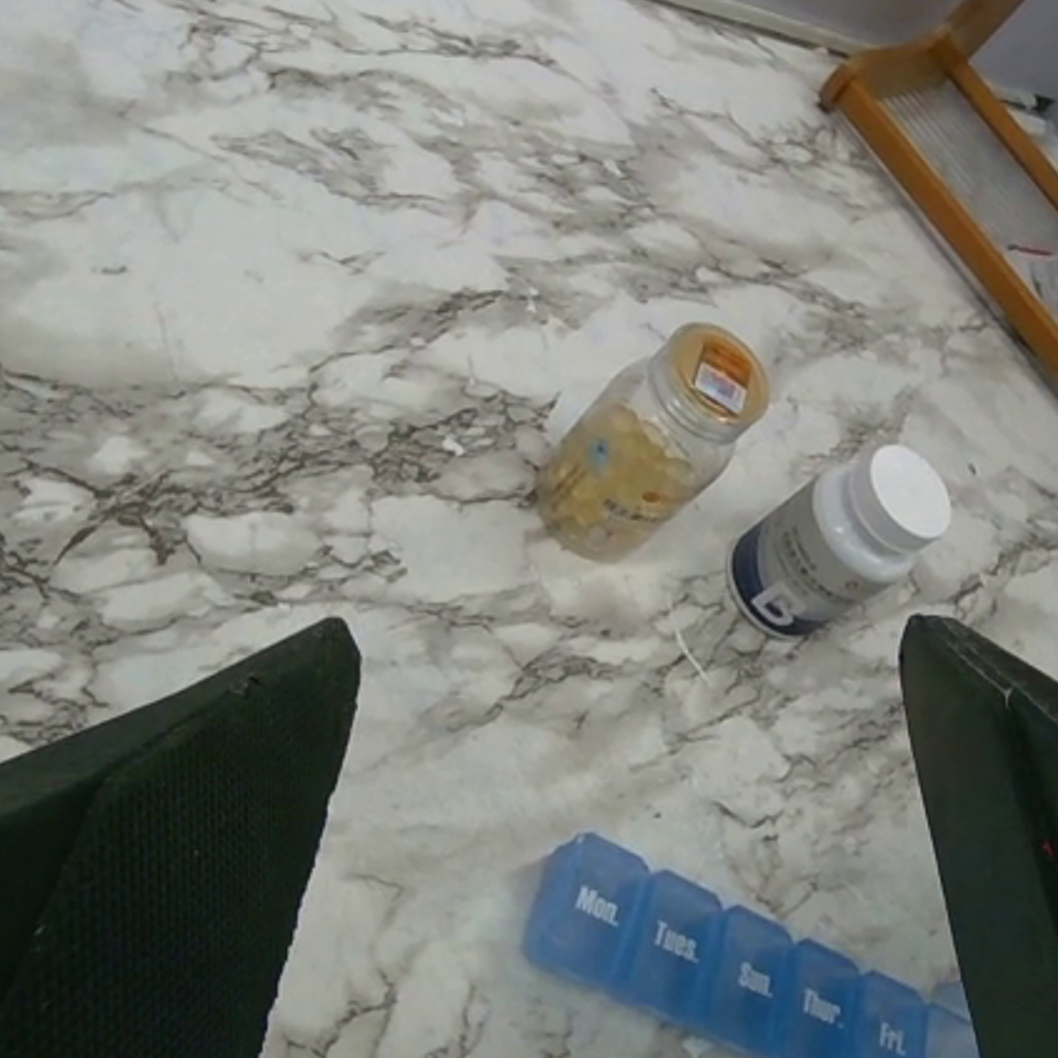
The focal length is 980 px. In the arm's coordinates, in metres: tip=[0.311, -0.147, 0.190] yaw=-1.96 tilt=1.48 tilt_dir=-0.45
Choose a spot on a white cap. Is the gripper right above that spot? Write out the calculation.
White cap: at (899, 493)
Going straight down, the gripper lands at: (340, 887)
Gap right in the image ≈ 0.152 m
Gap up in the image ≈ 0.133 m
Image right, in the arm's axes = (cos(yaw), sin(yaw)) = (cos(-1.96), sin(-1.96)) = (-0.379, -0.925)
Image up, in the arm's axes = (-sin(yaw), cos(yaw)) = (0.925, -0.379)
Move = gap right × image right + gap up × image up = 0.152 × (-0.379, -0.925) + 0.133 × (0.925, -0.379) = (0.065, -0.191) m
Goal = tip + move = (0.311, -0.147) + (0.065, -0.191) = (0.376, -0.338) m
Distance to move = √(0.065² + (-0.191)²) = 0.202 m
Lined up (within 0.02 m)? 0.202 ≥ 0.02, so no
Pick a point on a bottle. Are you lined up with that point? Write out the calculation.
Bottle: at (849, 536)
Going straight down, the gripper lands at: (340, 887)
Gap right in the image ≈ 0.144 m
Gap up in the image ≈ 0.123 m
Image right, in the arm's axes = (cos(yaw), sin(yaw)) = (cos(-1.96), sin(-1.96)) = (-0.379, -0.925)
Image up, in the arm's axes = (-sin(yaw), cos(yaw)) = (0.925, -0.379)
Move = gap right × image right + gap up × image up = 0.144 × (-0.379, -0.925) + 0.123 × (0.925, -0.379) = (0.059, -0.180) m
Goal = tip + move = (0.311, -0.147) + (0.059, -0.180) = (0.370, -0.327) m
Distance to move = √(0.059² + (-0.180)²) = 0.189 m
Lined up (within 0.02 m)? 0.189 ≥ 0.02, so no
